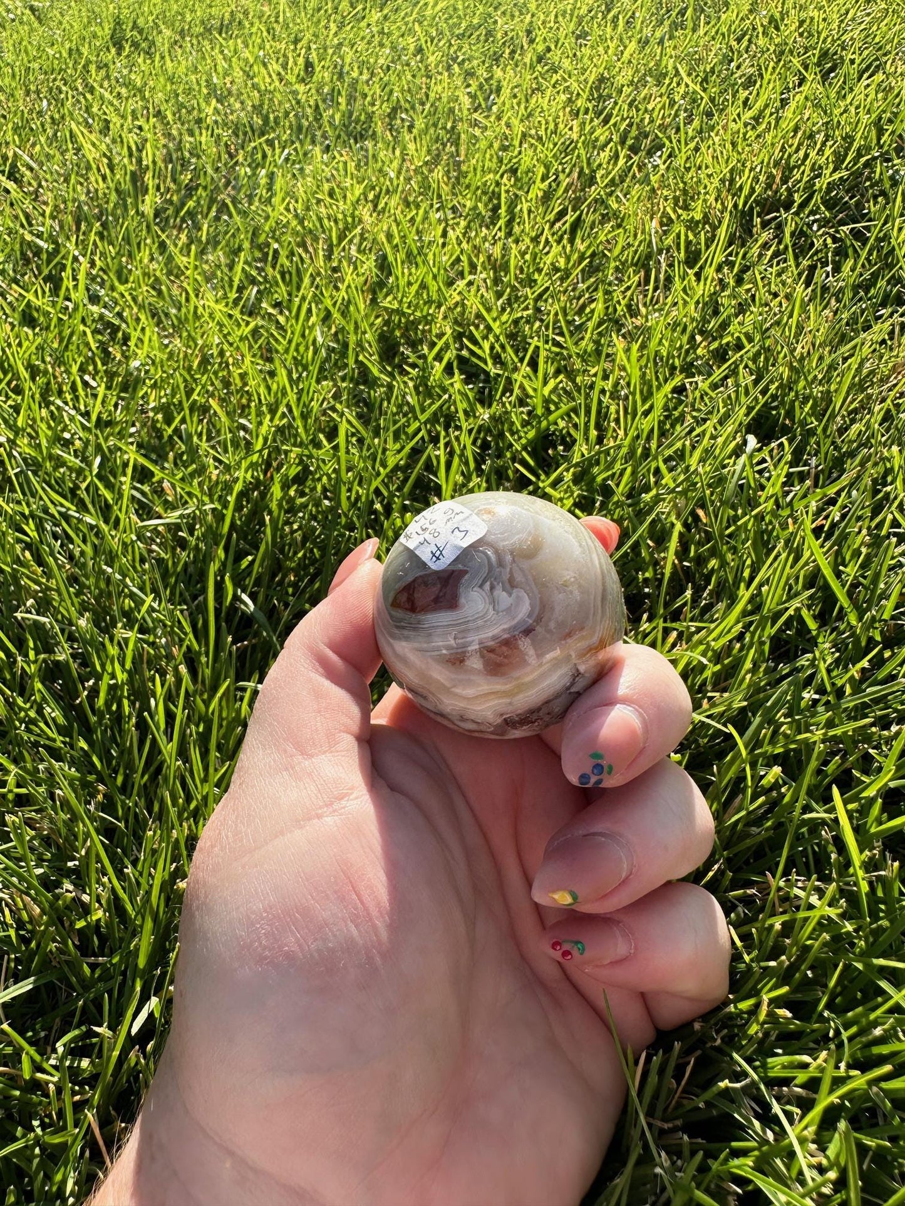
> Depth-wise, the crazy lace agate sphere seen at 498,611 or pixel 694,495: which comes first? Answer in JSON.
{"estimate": "crazy lace agate sphere seen at 498,611"}
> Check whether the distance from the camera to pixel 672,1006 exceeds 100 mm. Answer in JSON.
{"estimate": true}
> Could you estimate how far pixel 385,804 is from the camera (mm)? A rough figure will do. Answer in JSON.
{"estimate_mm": 284}
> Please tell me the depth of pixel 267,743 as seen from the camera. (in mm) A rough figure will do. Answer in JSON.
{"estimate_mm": 286}
